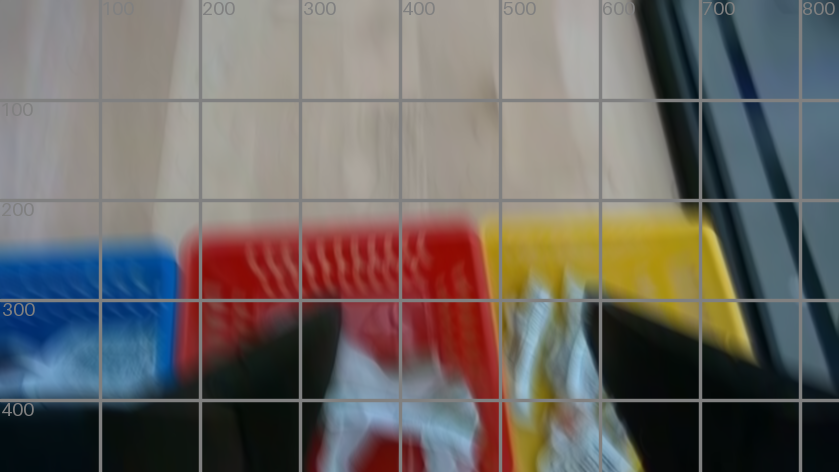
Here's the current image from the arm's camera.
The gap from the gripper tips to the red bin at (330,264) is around 8.9 centimetres.
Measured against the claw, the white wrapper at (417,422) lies left.
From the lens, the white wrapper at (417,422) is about 15.6 centimetres away.
